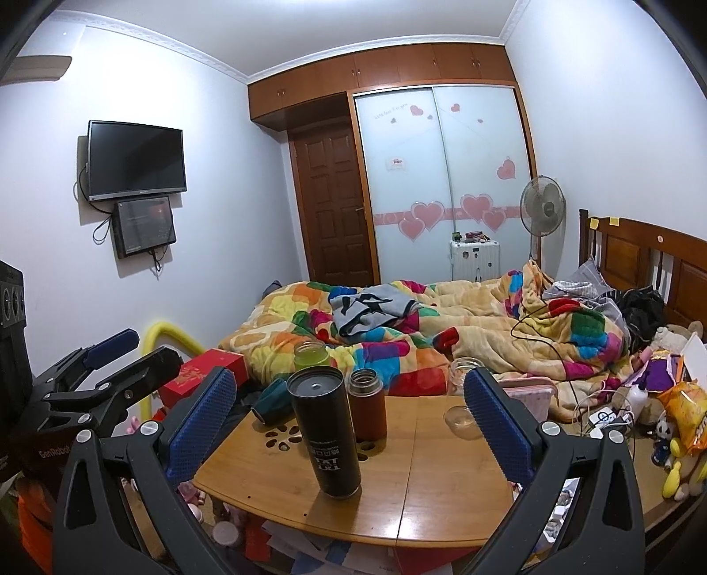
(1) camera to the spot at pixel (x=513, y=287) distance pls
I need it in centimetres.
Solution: 99.4 cm
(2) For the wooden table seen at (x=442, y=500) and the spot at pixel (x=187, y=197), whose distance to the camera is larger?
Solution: The spot at pixel (x=187, y=197)
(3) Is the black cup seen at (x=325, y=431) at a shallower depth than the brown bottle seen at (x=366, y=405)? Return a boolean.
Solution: True
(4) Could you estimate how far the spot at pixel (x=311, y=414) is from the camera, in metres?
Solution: 0.267 m
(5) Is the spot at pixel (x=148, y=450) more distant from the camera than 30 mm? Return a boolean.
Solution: True
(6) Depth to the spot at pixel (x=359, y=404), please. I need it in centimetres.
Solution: 41.4 cm
